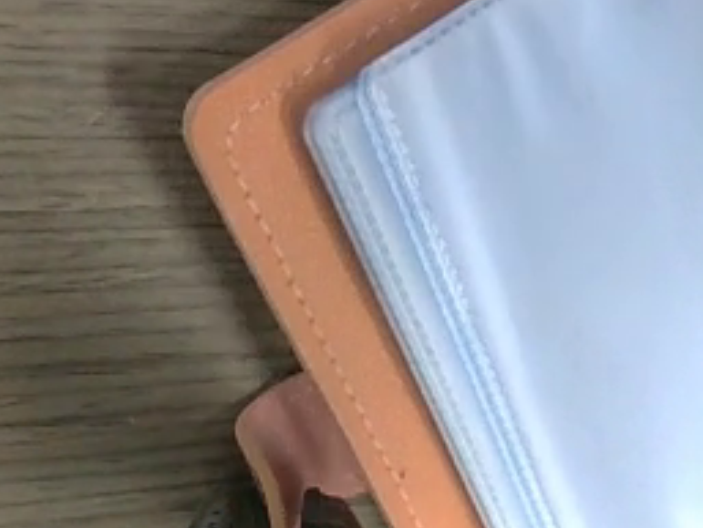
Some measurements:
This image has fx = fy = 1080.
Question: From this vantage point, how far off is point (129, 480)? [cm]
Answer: 14.0

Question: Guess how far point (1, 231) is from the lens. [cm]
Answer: 12.4

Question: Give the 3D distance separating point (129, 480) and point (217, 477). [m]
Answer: 0.012

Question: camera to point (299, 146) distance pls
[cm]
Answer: 13.0

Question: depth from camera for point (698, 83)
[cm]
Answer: 14.5

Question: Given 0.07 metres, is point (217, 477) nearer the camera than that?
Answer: No

